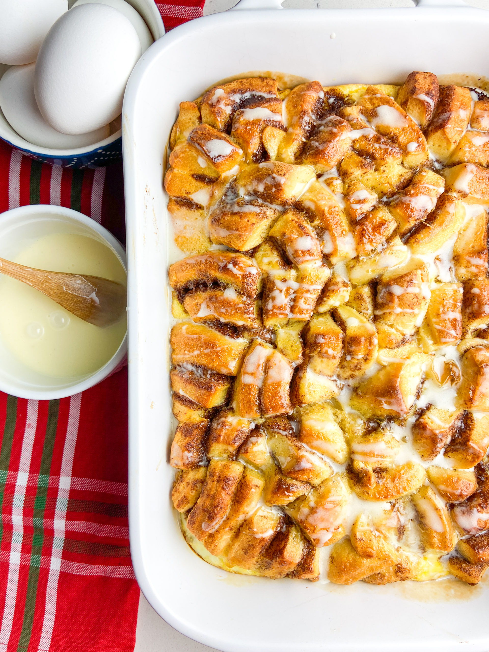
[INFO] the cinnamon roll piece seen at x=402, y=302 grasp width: 2.7 cm
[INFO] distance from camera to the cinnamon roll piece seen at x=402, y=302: 35.1 cm
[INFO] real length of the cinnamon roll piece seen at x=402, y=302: 4.8 cm
